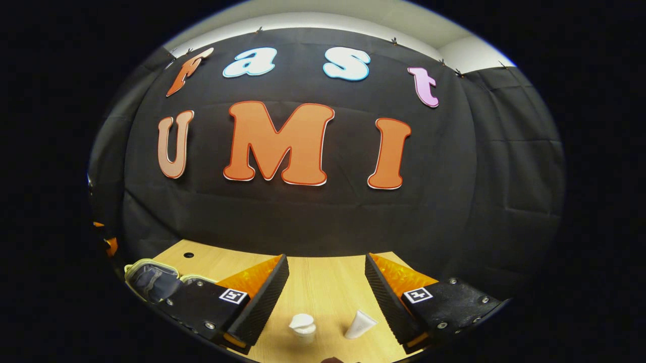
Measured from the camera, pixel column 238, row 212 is 515 mm away.
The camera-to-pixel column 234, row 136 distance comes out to 452 mm.
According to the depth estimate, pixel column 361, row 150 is 532 mm from the camera.
